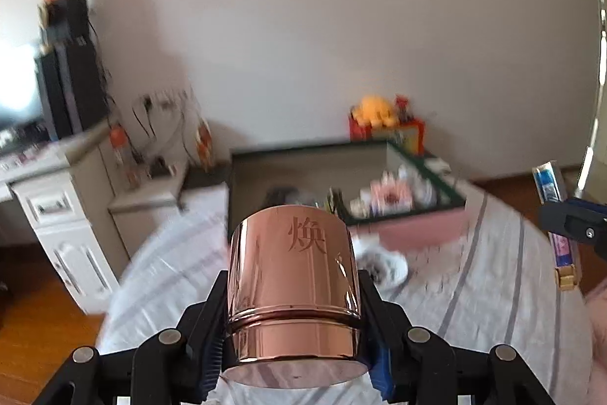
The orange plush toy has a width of 192 mm.
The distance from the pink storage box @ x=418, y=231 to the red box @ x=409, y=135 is 1119 mm.
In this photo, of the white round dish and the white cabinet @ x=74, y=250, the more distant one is the white cabinet.
